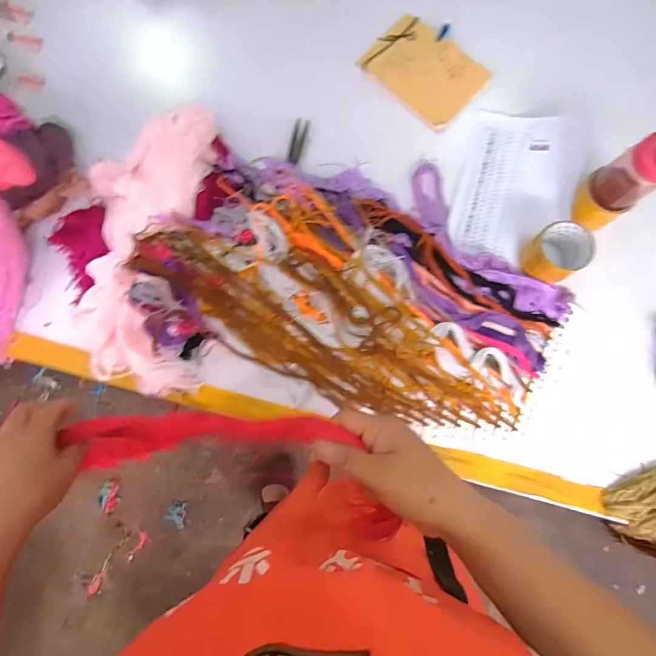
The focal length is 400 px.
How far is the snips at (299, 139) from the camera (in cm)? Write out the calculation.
Opposite edges: (305, 120), (292, 164)
True size ≈ 8.5 cm
Size in the image = √((305 − 292)² + (164 − 120)²) = 46 px
Depth = focal length × true size / size in the image = 400 × 8.5 / 46 = 73.9 cm
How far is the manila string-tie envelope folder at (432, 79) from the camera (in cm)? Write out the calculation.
Opposite edges: (383, 34), (468, 104)
True size ≈ 20.4 cm
Size in the image = √((468 − 383)² + (104 − 34)²) = 110 px
Depth = focal length × true size / size in the image = 400 × 20.4 / 110 = 74.2 cm
